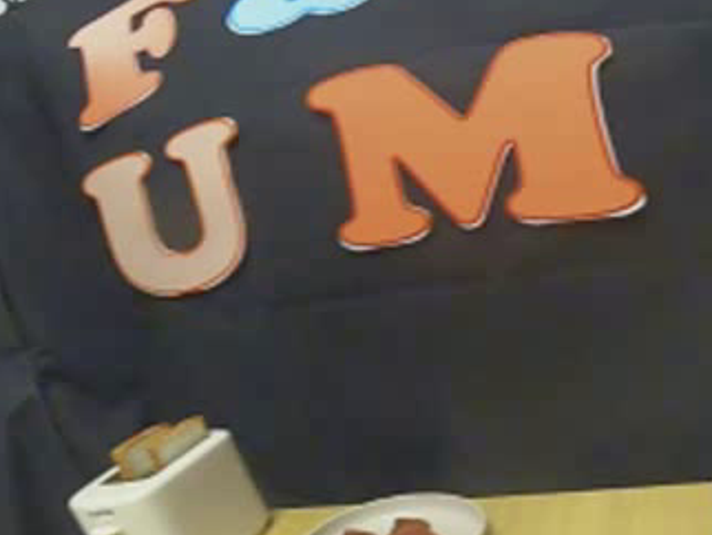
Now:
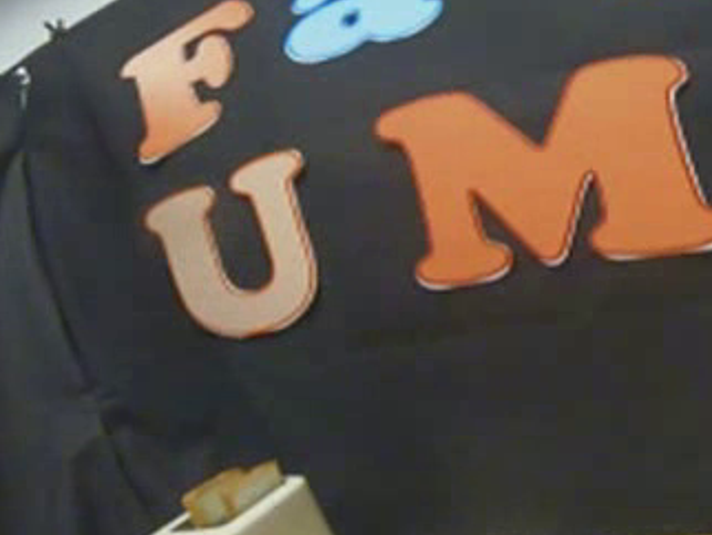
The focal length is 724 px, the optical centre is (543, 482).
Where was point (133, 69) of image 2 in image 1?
[81, 40]
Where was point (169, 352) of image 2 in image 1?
[101, 311]
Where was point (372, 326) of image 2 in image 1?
[297, 285]
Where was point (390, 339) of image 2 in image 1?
[313, 298]
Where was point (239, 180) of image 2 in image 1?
[175, 146]
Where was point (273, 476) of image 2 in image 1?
[198, 430]
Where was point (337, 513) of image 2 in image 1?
[260, 466]
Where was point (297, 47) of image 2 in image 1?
[239, 19]
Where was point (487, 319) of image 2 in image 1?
[406, 280]
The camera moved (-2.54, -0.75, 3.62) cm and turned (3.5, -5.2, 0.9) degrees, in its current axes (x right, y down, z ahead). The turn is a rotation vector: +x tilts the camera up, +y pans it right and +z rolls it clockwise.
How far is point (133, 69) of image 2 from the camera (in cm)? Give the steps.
In image 1: (81, 40)
Lens distortion: too large to triangulate
Estimated depth: about 70.3 cm
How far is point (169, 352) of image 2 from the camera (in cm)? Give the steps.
In image 1: (101, 311)
Lens distortion: too large to triangulate
Estimated depth: about 89.0 cm
